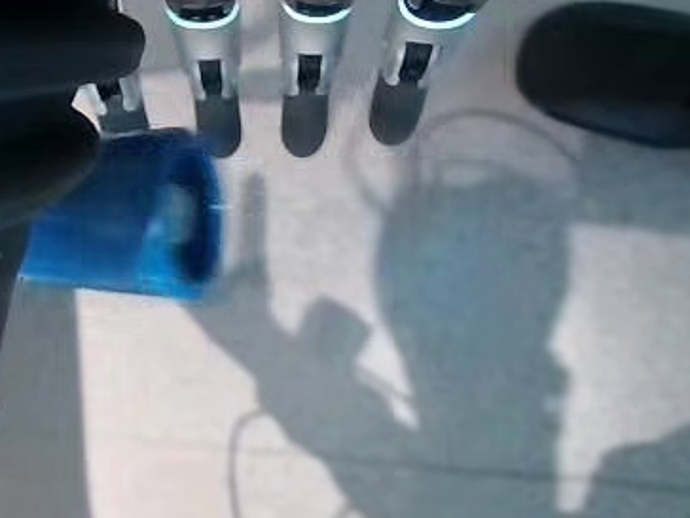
Measured in 3D, the distance from the surface at column 67, row 19 to the surface at column 228, row 399 is 16.2 inches.
Going straight from the surface at column 639, row 498 to the surface at column 292, row 268 covers 10.4 inches.
In this image, the depth of the surface at column 228, row 399 is roughly 17.5 inches.
The surface at column 292, row 268 sits 17.2 inches from the camera.
Along the camera's viewing axis, the surface at column 308, row 111 is 7.7 inches out.
The Euclidean distance from the surface at column 308, row 111 to the surface at column 334, row 221 measures 9.4 inches.
Of the surface at column 639, row 498 and the surface at column 67, row 19, the lower depth value goes to the surface at column 67, row 19.
